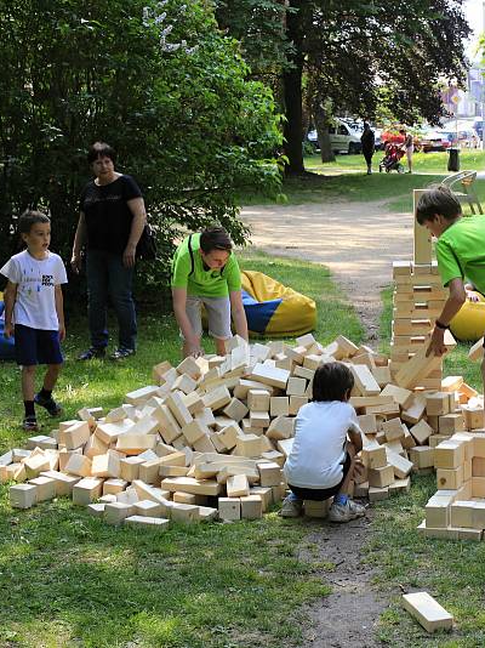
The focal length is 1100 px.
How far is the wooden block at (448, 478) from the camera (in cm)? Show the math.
Edges: (436, 479), (464, 479)
Physical span ~ 15.0 cm
Span in pixels = 464 - 436 = 28 px
Distance = focal length * physical span / span in pixels = 1100 * 15.0 / 28 = 589.3 cm
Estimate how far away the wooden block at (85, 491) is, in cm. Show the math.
Edges: (72, 491), (102, 491)
Physical span ~ 17.6 cm
Span in pixels = 102 - 72 = 30 px
Distance = focal length * physical span / span in pixels = 1100 * 17.6 / 30 = 645.3 cm
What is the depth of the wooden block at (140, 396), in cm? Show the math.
Edges: (125, 402), (160, 387)
Physical span ~ 25.1 cm
Span in pixels = sqrt((160 - 125)**2 + (402 - 387)**2) = 38 px
Distance = focal length * physical span / span in pixels = 1100 * 25.1 / 38 = 726.6 cm
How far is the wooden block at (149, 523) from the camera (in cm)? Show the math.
Edges: (124, 520), (169, 524)
Physical span ~ 24.4 cm
Span in pixels = sqrt((169 - 124)**2 + (524 - 520)**2) = 45 px
Distance = focal length * physical span / span in pixels = 1100 * 24.4 / 45 = 596.4 cm
